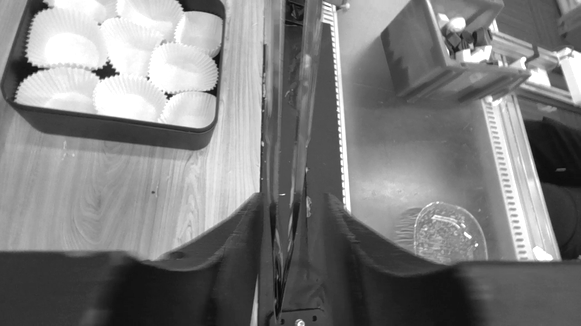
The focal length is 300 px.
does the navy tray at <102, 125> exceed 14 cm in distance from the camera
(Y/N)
Y

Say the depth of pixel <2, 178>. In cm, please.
about 27.8 cm

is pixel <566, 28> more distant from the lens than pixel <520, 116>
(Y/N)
Y

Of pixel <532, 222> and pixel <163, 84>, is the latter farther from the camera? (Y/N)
N

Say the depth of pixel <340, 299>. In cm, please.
about 8.9 cm

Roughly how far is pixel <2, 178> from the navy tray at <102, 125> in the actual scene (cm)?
about 10.5 cm

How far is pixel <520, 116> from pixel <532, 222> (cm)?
about 24.1 cm

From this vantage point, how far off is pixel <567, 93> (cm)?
about 71.3 cm

